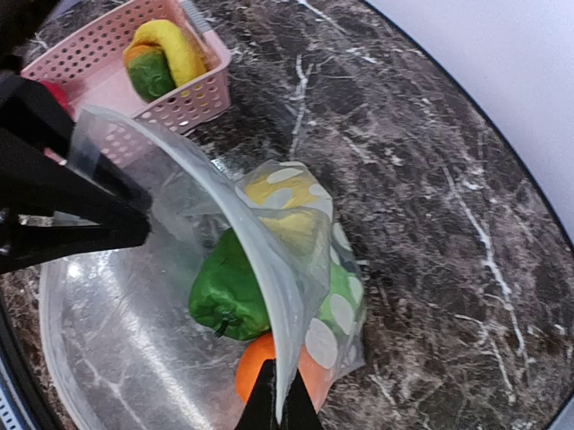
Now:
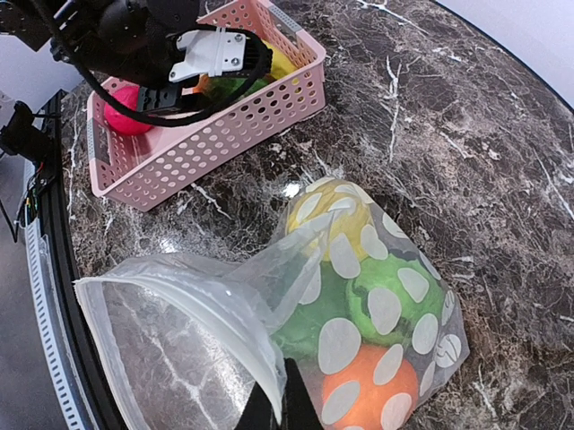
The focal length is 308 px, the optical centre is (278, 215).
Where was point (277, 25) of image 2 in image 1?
[188, 21]
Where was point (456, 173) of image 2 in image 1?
[356, 178]
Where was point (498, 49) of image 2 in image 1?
[416, 52]
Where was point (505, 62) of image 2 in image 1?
[421, 66]
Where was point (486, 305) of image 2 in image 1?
[380, 305]
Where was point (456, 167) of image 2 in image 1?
[356, 172]
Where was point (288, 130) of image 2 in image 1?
[191, 131]
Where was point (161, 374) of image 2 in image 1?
[85, 375]
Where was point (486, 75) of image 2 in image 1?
[399, 79]
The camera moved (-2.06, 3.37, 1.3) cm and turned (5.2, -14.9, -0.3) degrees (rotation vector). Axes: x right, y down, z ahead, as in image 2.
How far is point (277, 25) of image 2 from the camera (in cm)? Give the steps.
Match in image 1: (188, 21)
Lens distortion: too large to triangulate
Estimated depth ≈ 34.5 cm
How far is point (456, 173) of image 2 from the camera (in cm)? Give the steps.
Match in image 1: (356, 178)
Lens distortion: too large to triangulate
Estimated depth ≈ 29.0 cm
